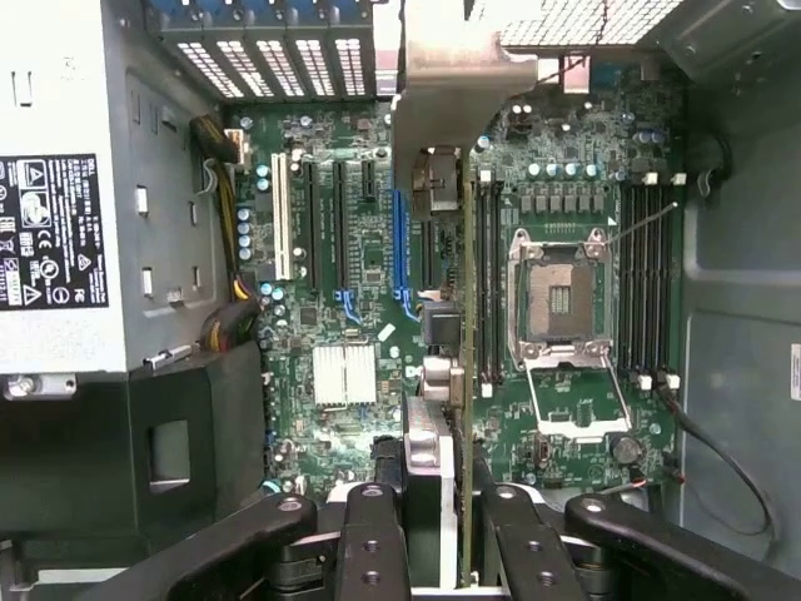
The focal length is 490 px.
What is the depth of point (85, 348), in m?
0.21
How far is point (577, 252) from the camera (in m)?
0.35
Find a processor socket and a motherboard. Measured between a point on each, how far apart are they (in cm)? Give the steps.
Processor socket: at (560, 281), depth: about 35.5 cm
Motherboard: at (577, 180), depth: about 35.2 cm
Offset in the image plane: about 7.3 cm
Depth offset = 35.5 - 35.2 = 0.3 cm
Total distance = sqrt(offset in the image plane^2 + depth offset^2) = sqrt(7.3^2 + 0.3^2) = 7.3 cm
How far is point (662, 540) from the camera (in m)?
0.09
